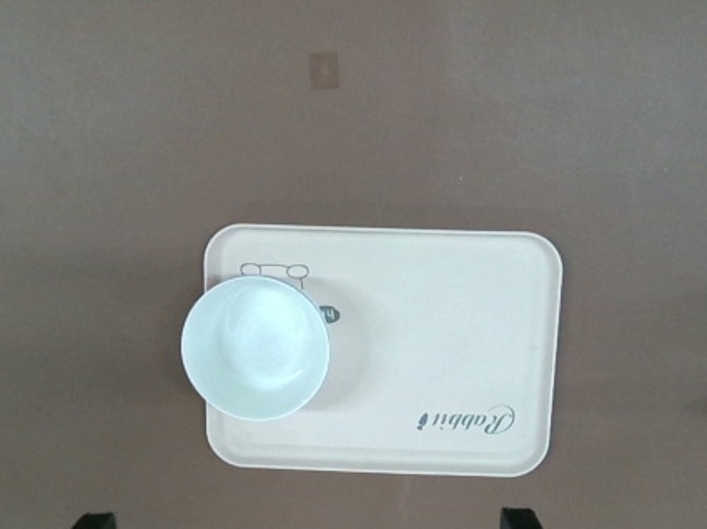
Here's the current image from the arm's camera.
Q1. If I'm looking through this camera, how far away is the point at [167, 82]?
[a] 0.271 m
[b] 0.543 m
[c] 1.088 m
[d] 2.180 m
A1. b

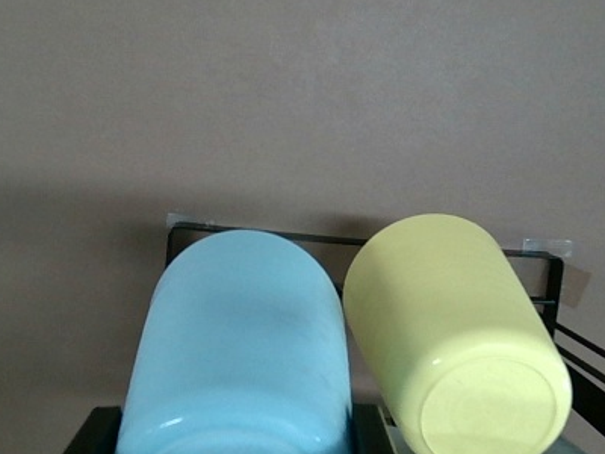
Q2. If I'm looking through this camera, how far away is the point at [130, 248]?
[a] 0.163 m
[b] 0.474 m
[c] 0.232 m
[d] 0.332 m
A2. d

